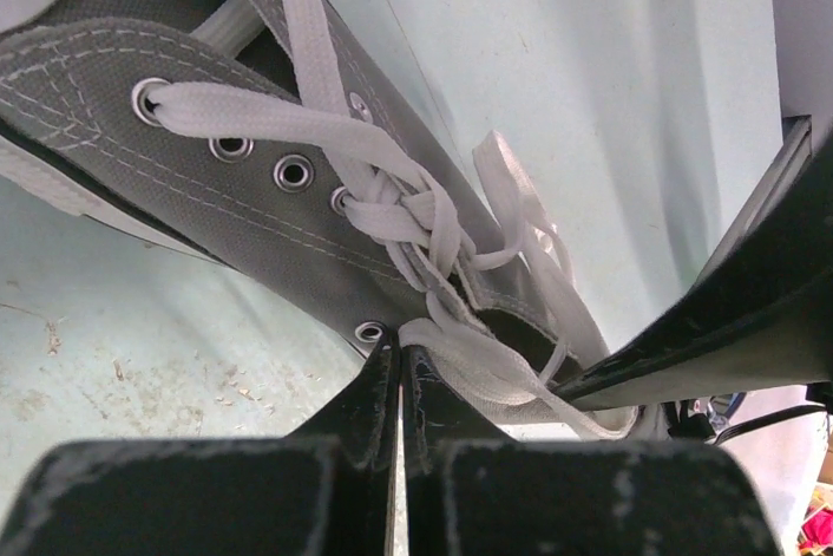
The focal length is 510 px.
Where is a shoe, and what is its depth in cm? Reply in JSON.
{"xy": [202, 120], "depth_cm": 10.0}
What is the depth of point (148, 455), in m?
0.034
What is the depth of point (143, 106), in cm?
10.1
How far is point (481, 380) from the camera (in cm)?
14.7
